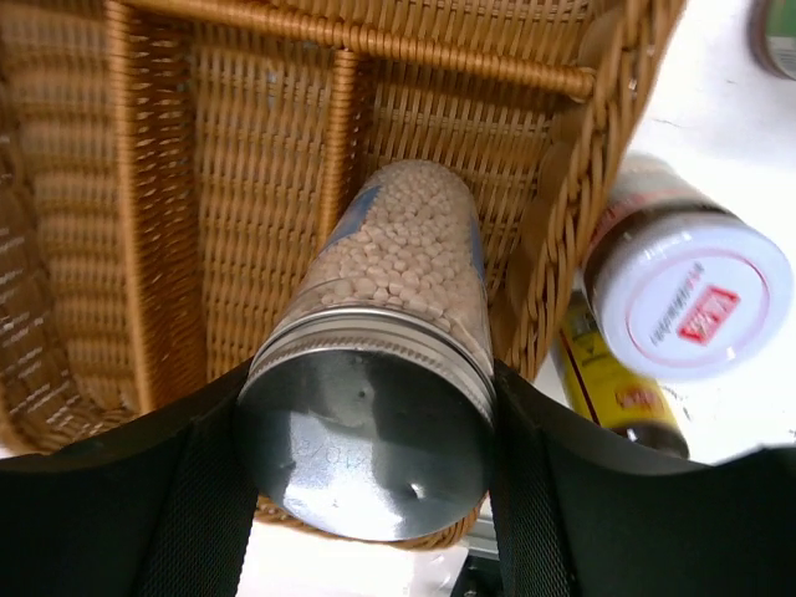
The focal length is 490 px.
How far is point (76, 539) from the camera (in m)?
0.060
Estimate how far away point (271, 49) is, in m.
0.219
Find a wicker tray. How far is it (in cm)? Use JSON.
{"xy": [189, 142], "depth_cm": 23.7}
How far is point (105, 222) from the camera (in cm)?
27.0
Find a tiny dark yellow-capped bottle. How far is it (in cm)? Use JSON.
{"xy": [626, 403], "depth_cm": 19.3}
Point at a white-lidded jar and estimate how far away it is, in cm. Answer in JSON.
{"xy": [689, 289], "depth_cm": 16.1}
